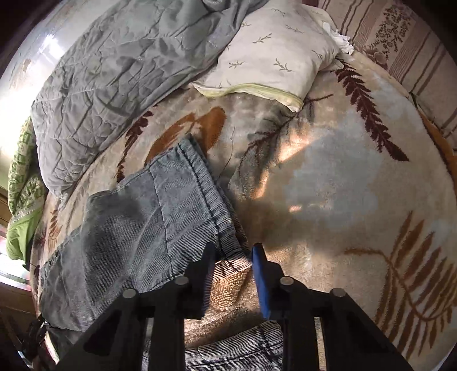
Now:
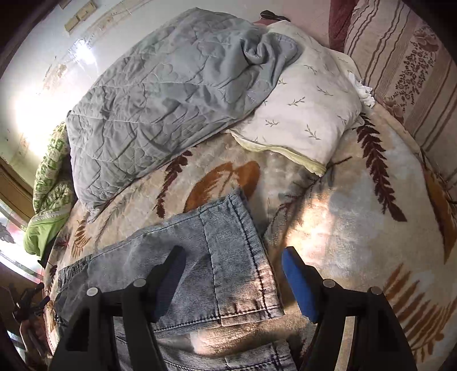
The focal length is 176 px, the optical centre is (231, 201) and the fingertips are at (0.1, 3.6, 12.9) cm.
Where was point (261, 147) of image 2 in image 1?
[225, 90]
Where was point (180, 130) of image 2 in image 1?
[137, 88]
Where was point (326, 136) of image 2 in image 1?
[300, 69]
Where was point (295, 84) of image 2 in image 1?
[260, 24]
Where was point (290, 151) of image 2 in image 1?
[258, 85]
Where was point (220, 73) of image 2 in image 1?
[176, 22]
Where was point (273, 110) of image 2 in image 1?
[237, 52]
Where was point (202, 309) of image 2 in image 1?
[158, 273]
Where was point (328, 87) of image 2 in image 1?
[299, 27]
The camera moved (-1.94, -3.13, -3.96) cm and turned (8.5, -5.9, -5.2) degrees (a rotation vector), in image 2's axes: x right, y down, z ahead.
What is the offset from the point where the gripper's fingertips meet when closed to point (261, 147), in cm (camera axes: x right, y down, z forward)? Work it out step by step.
Match in image 1: (225, 90)
Lens distortion: too large to triangulate
Depth ≈ 25.8 cm
Right of the camera ≈ 4.5 cm
Down from the camera ≈ -8.3 cm
From the fingertips = (right, down, depth) - fingertips = (4.5, -8.3, 25.8) - (0.1, 3.6, 12.9) = (4.4, -11.9, 12.9) cm
Would the fingertips close on that exact spot? no
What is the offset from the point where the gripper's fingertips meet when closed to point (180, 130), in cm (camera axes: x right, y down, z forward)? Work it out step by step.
Match in image 1: (137, 88)
Lens distortion: too large to triangulate
Depth ≈ 28.3 cm
Right of the camera ≈ -9.1 cm
Down from the camera ≈ -12.5 cm
From the fingertips = (right, down, depth) - fingertips = (-9.1, -12.5, 28.3) - (0.1, 3.6, 12.9) = (-9.2, -16.1, 15.4) cm
Would the fingertips close on that exact spot? no
